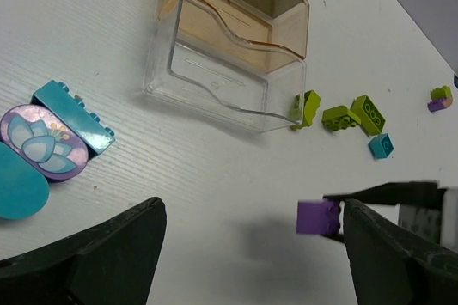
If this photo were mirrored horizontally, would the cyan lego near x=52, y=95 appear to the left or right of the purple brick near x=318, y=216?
right
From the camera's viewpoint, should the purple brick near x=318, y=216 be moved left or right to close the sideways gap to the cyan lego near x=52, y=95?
left
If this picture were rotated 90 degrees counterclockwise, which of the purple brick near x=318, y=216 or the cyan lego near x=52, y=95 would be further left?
the cyan lego
